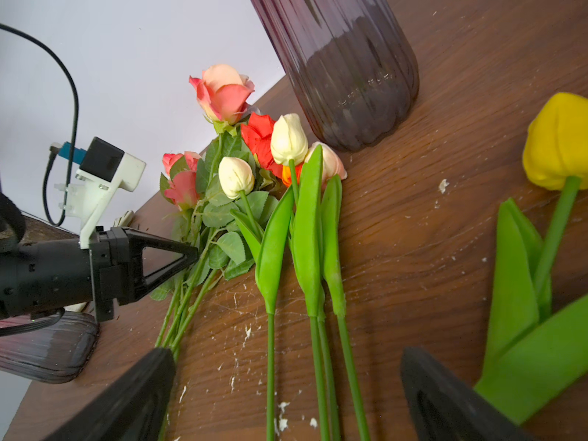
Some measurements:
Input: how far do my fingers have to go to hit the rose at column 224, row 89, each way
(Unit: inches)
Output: 2.6 in to the left, 3.5 in up, 10.1 in forward
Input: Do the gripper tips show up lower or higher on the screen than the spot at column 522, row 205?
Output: lower
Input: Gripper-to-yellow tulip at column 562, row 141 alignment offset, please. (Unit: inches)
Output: 5.1 in to the right, 2.7 in up
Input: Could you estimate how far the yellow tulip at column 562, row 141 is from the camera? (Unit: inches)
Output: 4.6 in
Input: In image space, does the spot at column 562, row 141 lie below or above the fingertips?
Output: above
